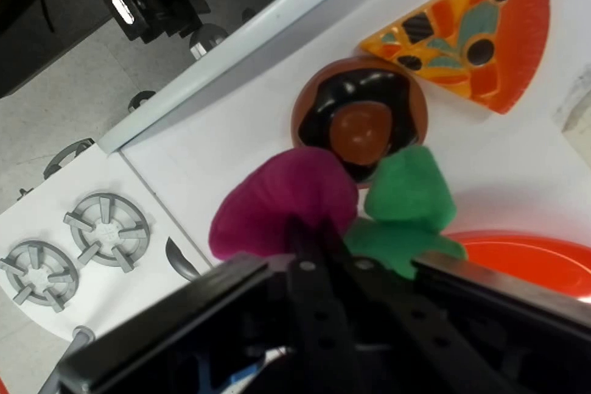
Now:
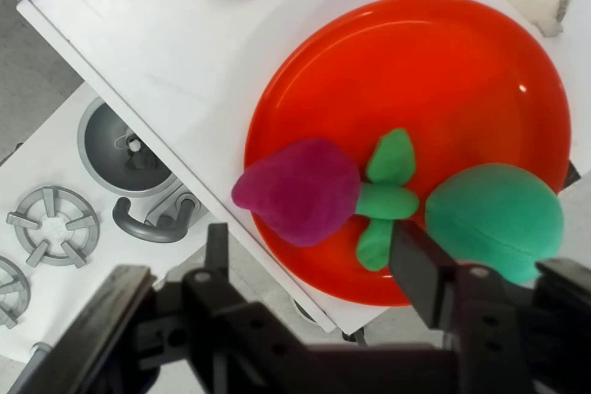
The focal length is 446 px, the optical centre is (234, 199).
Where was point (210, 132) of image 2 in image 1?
hidden
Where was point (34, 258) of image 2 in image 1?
[85, 256]
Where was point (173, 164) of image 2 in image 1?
hidden
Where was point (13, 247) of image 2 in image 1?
[67, 241]
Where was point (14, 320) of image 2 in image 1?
[61, 306]
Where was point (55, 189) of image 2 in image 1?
[112, 197]
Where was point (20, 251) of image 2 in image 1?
[74, 246]
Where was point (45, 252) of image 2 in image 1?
[97, 252]
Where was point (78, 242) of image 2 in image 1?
[127, 248]
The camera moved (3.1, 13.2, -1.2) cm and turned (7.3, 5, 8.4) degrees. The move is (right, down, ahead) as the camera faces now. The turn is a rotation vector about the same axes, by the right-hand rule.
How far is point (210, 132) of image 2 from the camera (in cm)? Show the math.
In image 1: hidden, so can't triangulate
Estimated depth: about 27.3 cm
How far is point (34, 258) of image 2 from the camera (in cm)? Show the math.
In image 1: (85, 256)
Lens distortion: small
Corrected for the turn = (85, 256) rotated by (-7.3, -5, -8.4) degrees = (50, 344)
Parallax in y = 344 - 258 = 86 px
Pixels from centre = 344 - 199 = 145 px
Depth = (focal length * move down - pixels from centre * move ahead) / parallax = (446 * 13.2 - 145 * (-1.2)) / 86 = (5887.2 - (-174)) / 86 = 6061.2 / 86 = 70.5 cm
